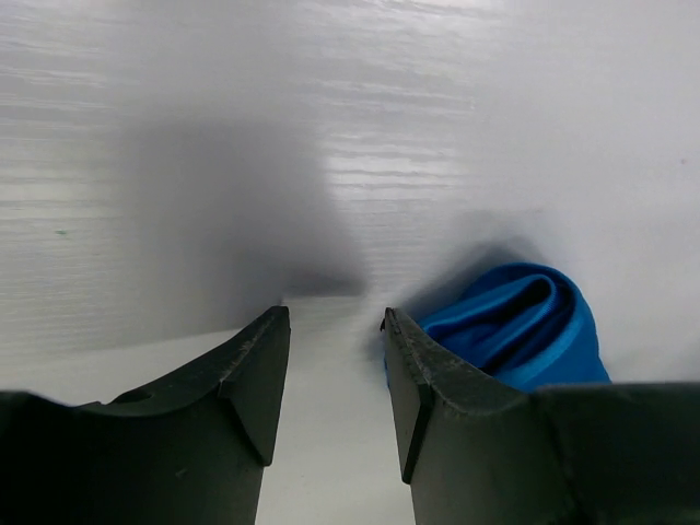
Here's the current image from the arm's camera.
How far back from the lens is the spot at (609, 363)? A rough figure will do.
Around 10 inches
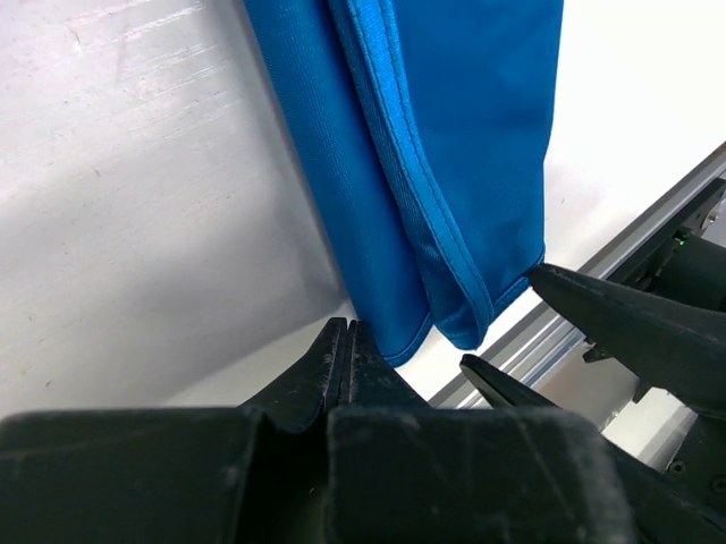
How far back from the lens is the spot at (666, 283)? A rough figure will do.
Around 15 inches
